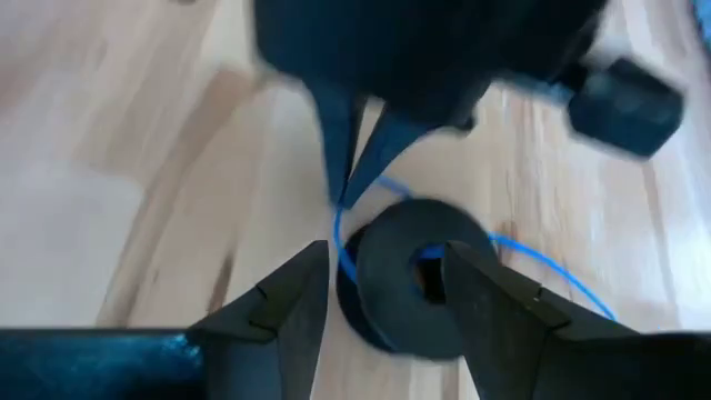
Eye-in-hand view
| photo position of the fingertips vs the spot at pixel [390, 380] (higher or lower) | Higher. |
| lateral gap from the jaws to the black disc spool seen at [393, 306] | Right 0.6 cm. |
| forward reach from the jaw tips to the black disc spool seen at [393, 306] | 2.8 cm. |
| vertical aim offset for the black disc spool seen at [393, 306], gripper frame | Down 3.7 cm. |
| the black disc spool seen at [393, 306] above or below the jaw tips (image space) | Below. |
